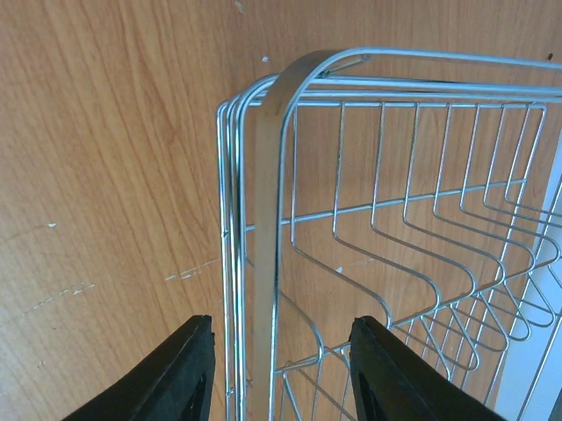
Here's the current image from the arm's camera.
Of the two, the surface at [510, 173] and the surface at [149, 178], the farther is the surface at [510, 173].
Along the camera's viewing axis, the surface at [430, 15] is 22.5 cm out.
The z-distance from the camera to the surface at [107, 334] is 19.3 cm.
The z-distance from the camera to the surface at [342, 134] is 22.3 cm.
